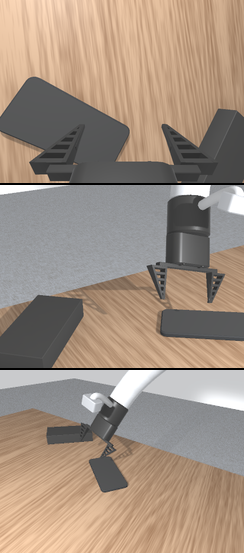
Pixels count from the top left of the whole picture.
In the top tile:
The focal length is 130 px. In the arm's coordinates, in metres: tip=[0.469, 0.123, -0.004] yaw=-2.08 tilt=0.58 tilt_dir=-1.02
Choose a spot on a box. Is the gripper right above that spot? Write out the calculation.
Box: at (225, 147)
Spot straight below the gripper: (110, 116)
Offset right in the picture ≈ 0.188 m
Offset up in the picture ≈ -0.058 m
Picture right, in the arm's axes = (cos(yaw), sin(yaw)) = (cos(-2.08), sin(-2.08)) = (-0.487, -0.873)
Picture up, in the arm's axes = (-sin(yaw), cos(yaw)) = (0.873, -0.487)
Move = offset right × picture right + offset up × picture up = 0.188 × (-0.487, -0.873) + (-0.058) × (0.873, -0.487) = (-0.142, -0.136) m
Goal = tip + move = (0.469, 0.123) + (-0.142, -0.136) = (0.327, -0.013) m
Distance to move = √((-0.142)² + (-0.136)²) = 0.197 m
Lined up (within 0.02 m)? 0.197 ≥ 0.02, so no
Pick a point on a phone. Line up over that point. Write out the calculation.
Phone: at (57, 116)
Spot straight below the gripper: (110, 116)
Offset right in the picture ≈ -0.071 m
Offset up in the picture ≈ 0.005 m
Picture right, in the arm's axes = (cos(yaw), sin(yaw)) = (cos(-2.08), sin(-2.08)) = (-0.487, -0.873)
Picture up, in the arm's axes = (-sin(yaw), cos(yaw)) = (0.873, -0.487)
Move = offset right × picture right + offset up × picture up = -0.071 × (-0.487, -0.873) + 0.005 × (0.873, -0.487) = (0.039, 0.060) m
Goal = tip + move = (0.469, 0.123) + (0.039, 0.060) = (0.508, 0.183) m
Distance to move = √(0.039² + 0.060²) = 0.072 m
Lined up to begin with (within 0.02 m)? 0.072 ≥ 0.02, so no
